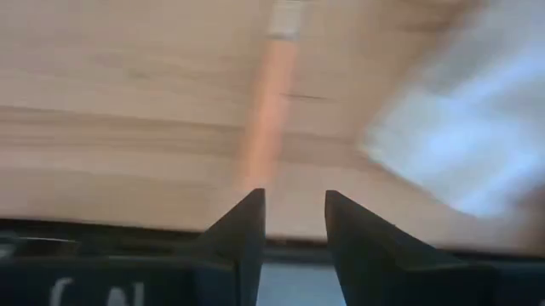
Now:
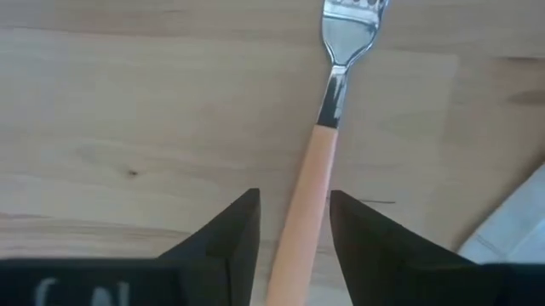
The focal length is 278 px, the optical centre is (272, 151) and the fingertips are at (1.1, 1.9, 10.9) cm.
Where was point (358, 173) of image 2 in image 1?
[299, 75]
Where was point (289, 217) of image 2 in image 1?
[254, 113]
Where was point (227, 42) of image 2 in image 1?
out of view
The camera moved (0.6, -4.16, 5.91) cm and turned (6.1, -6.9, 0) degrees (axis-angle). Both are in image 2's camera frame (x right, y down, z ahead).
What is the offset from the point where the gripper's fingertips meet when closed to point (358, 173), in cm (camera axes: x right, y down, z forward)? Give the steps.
Match in image 1: (299, 75)
Lens distortion: small
Without the rotation = (299, 75) rotated by (-6.1, 6.9, 0) degrees = (332, 105)
Disparity in y = 105 - 173 = -68 px
Pixels from centre = 105 - 151 = -46 px
Depth = (focal length * move down - pixels from centre * move ahead) / disparity = (278 * (-4.16) - (-46) * 5.91) / (-68) = (-1156.48 - (-271.86)) / (-68) = -884.62 / (-68) = 13.0 cm
Right of the camera = (x - centre x) * depth / focal length = (358 - 272) * 13.0 / 278 = 4.0 cm
Down from the camera = (y - centre y) * depth / focal length = (173 - 151) * 13.0 / 278 = 1.0 cm
From the fingertips = (right, down, depth) - fingertips = (4.0, 1.0, 13.0) - (1.1, 1.9, 10.9) = (2.9, -0.9, 2.1) cm
Between the fingers? no
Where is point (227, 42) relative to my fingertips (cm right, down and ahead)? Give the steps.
Match in image 1: out of view, so can't triangulate
Estimated depth: about 12.2 cm
Right of the camera = (x - centre x) * depth / focal length = (227 - 272) * 12.2 / 278 = -2.0 cm
Down from the camera = (y - centre y) * depth / focal length = (42 - 151) * 12.2 / 278 = -4.8 cm
From the fingertips = (right, down, depth) - fingertips = (-2.0, -4.8, 12.2) - (1.1, 1.9, 10.9) = (-3.1, -6.7, 1.3) cm
Between the fingers? no
